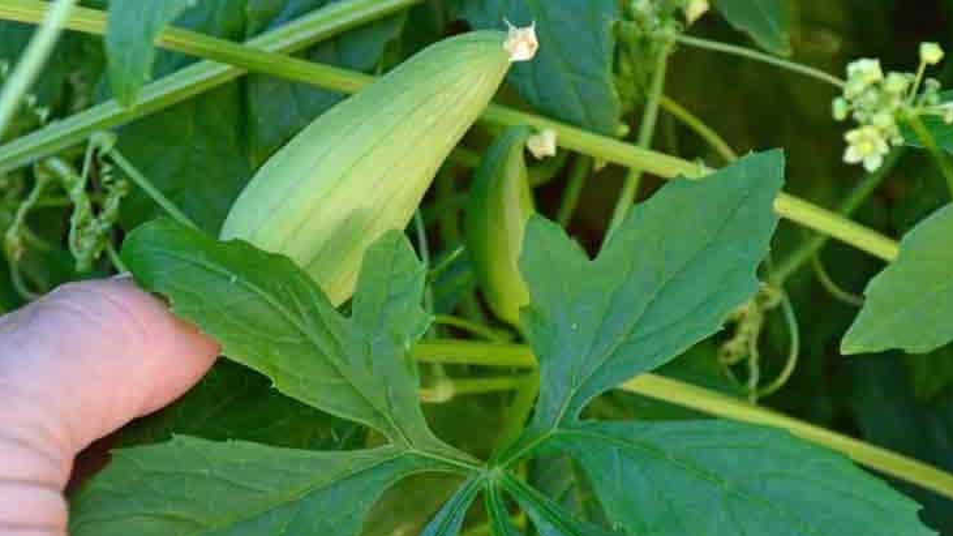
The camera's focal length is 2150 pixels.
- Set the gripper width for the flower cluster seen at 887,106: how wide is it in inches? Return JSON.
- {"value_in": 0.7}
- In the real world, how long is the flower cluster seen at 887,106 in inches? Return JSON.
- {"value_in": 1.1}
